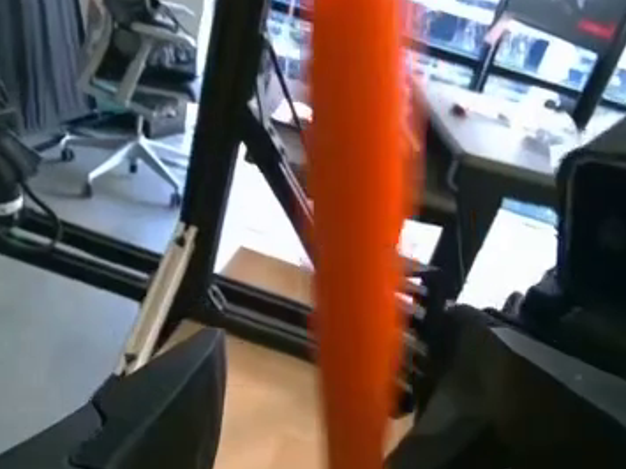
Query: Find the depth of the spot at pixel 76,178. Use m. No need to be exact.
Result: approx. 2.6 m
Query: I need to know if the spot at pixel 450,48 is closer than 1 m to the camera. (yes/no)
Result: no
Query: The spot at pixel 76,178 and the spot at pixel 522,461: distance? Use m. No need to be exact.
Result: approx. 2.7 m
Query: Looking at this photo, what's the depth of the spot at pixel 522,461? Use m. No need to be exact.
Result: approx. 0.1 m
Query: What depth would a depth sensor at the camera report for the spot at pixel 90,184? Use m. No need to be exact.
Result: approx. 2.6 m
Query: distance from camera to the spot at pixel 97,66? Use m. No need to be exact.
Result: approx. 2.4 m
